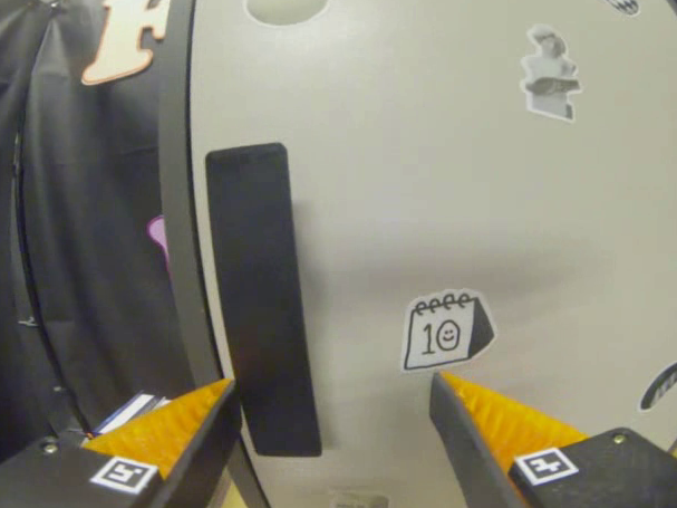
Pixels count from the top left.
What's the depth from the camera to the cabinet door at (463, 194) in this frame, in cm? 14.9 cm.
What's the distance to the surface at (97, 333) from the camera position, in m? 0.668 m.
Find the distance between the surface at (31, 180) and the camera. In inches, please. 23.6 in.
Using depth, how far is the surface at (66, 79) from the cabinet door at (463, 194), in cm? 94.2 cm.
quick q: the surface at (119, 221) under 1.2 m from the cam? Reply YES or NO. YES.
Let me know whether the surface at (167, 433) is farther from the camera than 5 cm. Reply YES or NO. YES.
